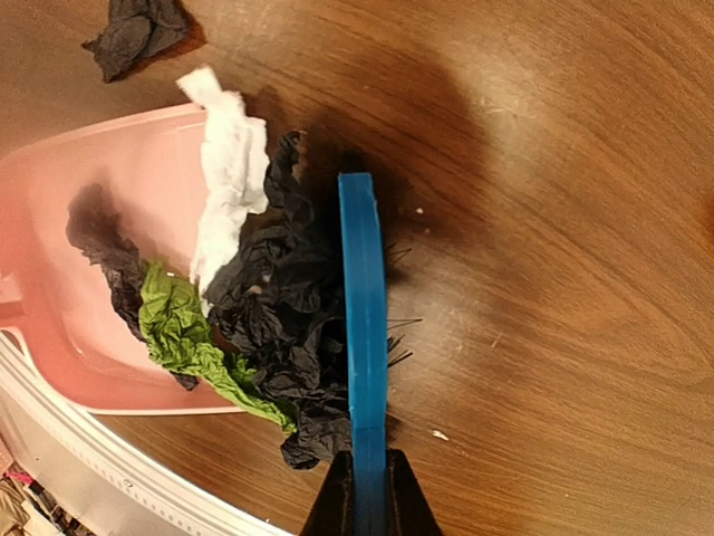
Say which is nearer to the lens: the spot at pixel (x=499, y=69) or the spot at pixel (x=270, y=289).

The spot at pixel (x=499, y=69)

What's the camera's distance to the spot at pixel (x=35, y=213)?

~0.148 m

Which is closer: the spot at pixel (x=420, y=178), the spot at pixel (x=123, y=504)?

The spot at pixel (x=420, y=178)

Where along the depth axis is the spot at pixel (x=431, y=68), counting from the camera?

~0.111 m

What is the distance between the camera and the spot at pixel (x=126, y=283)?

~0.150 m

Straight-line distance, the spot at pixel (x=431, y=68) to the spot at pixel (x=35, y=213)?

~0.204 m

